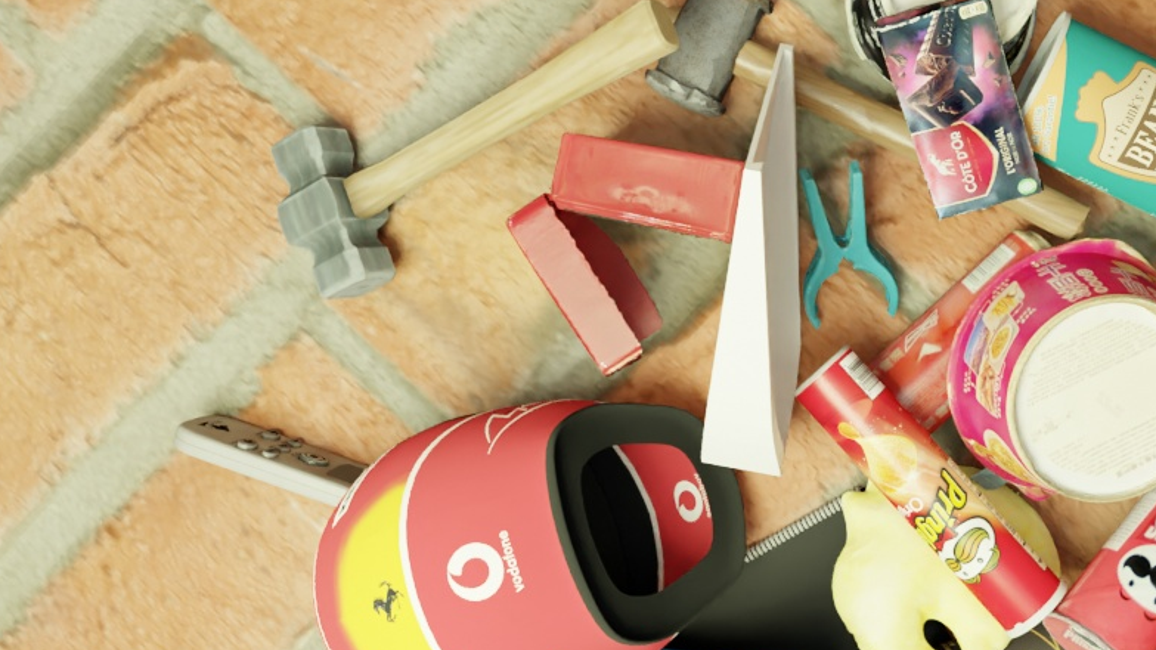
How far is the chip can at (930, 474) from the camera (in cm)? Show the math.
Edges: (818, 367), (1044, 619)
Real span across the line of sight ≈ 22.5 cm
Apparent span = √((1044 − 818)² + (619 − 367)²) = 338 px
Focal length ≈ 1350 px
Depth = focal length × real span / apparent span = 1350 × 22.5 / 338 = 89.9 cm
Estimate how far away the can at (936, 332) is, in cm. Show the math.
Edges: (1049, 244), (897, 396)
Real span across the line of sight ≈ 15.2 cm
Apparent span = √((1049 − 897)² + (396 − 244)²) = 215 px
Depth = focal length × real span / apparent span = 1350 × 15.2 / 215 = 95.4 cm
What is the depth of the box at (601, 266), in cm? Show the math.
Edges: (743, 163), (592, 359)
Real span across the line of sight ≈ 16.6 cm
Apparent span = √((743 − 592)² + (359 − 163)²) = 247 px
Depth = focal length × real span / apparent span = 1350 × 16.6 / 247 = 90.7 cm
